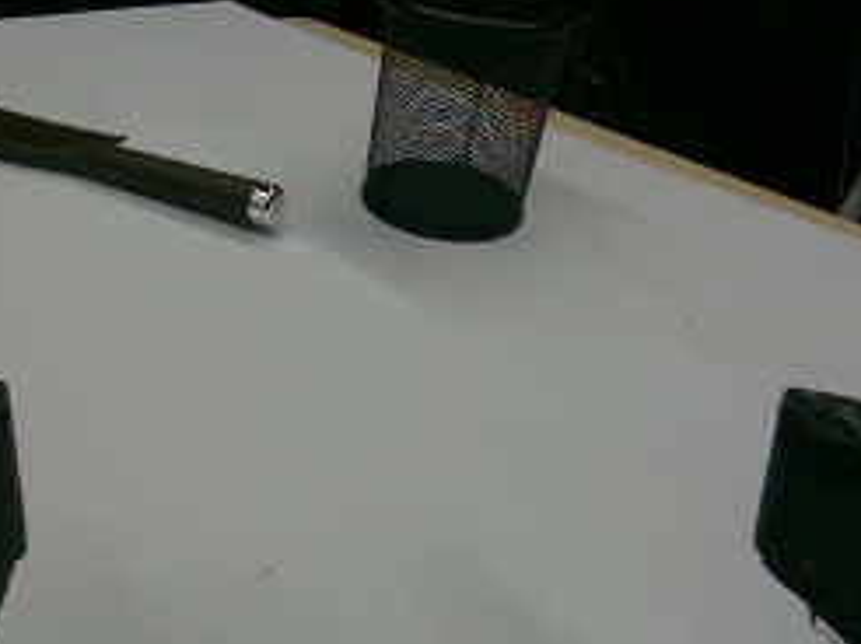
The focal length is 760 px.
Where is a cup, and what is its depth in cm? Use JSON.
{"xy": [467, 103], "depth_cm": 32.6}
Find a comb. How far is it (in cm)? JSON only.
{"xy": [96, 155], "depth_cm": 36.9}
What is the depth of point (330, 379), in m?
0.265
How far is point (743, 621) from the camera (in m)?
0.199
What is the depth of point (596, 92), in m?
1.665
